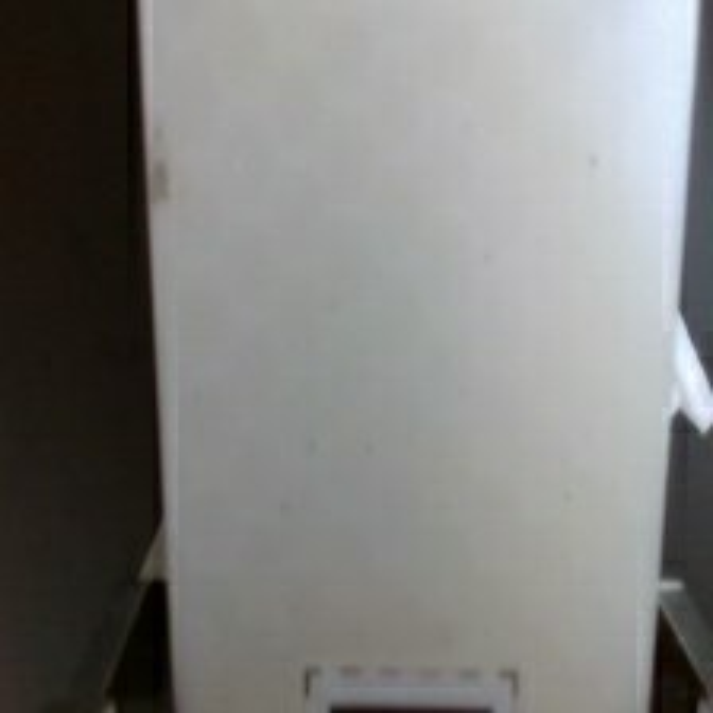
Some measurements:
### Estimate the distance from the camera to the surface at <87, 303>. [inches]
9.1 in.

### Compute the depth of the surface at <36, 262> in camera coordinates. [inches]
9.0 in.

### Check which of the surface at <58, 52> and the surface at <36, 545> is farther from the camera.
The surface at <36, 545>.

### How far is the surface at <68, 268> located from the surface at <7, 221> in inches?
1.1 in.

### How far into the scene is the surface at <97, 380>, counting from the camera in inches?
9.4 in.

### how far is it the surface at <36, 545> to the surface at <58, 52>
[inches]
5.4 in.

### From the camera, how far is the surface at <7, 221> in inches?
8.8 in.

